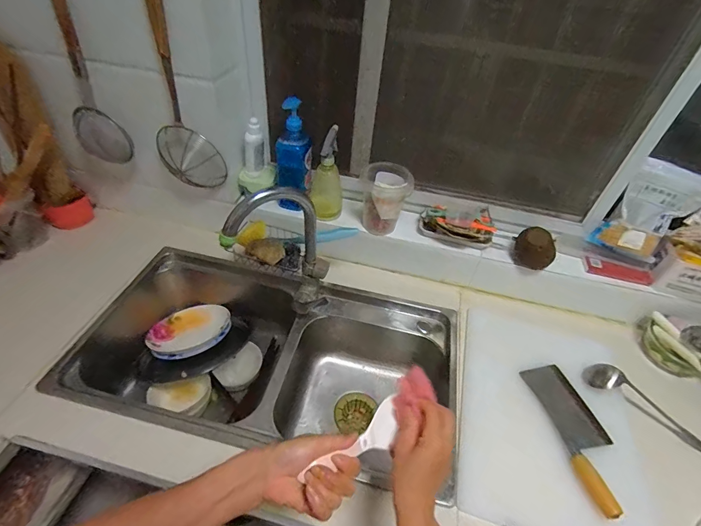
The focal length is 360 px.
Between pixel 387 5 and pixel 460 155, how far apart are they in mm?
515

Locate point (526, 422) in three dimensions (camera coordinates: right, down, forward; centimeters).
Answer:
(33.1, 30.1, 67.6)

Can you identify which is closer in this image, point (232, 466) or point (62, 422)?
point (232, 466)

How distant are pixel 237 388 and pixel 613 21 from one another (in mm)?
1251

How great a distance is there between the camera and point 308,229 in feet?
2.30

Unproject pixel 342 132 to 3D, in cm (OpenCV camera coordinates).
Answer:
(-2.3, -36.8, 101.7)

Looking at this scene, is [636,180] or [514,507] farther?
[636,180]

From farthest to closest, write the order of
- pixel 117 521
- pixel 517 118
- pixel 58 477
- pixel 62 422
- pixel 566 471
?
pixel 517 118
pixel 58 477
pixel 62 422
pixel 566 471
pixel 117 521

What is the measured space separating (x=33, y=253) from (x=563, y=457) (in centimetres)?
126.6

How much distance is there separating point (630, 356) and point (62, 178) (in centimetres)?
149.1

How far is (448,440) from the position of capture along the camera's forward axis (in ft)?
1.45

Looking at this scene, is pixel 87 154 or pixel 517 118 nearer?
pixel 87 154

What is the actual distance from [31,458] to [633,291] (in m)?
1.42

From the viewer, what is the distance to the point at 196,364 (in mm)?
883

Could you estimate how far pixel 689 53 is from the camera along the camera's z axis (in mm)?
640

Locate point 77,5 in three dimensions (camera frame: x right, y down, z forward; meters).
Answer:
(-0.530, -0.498, 0.696)

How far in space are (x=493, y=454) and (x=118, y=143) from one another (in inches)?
45.25

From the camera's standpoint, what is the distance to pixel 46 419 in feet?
2.31

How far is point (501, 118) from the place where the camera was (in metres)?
1.03

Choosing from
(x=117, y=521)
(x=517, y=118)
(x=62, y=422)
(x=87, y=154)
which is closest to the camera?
(x=117, y=521)

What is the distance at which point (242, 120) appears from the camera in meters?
0.89

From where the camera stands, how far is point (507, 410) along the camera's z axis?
0.70m

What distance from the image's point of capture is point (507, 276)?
35.67 inches
